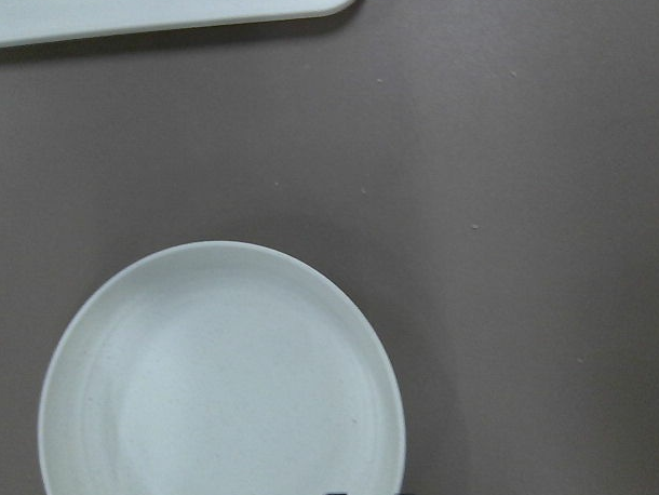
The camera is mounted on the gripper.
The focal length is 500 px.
[request] Which is farther away in this picture, pixel 487,413 or pixel 121,17?
[reply] pixel 121,17
[request] From the camera's point of view, which is nearer: pixel 9,216 or pixel 402,416?
[reply] pixel 402,416
[request] From this vantage point, how far off is pixel 152,195?
[reply] about 31.1 centimetres
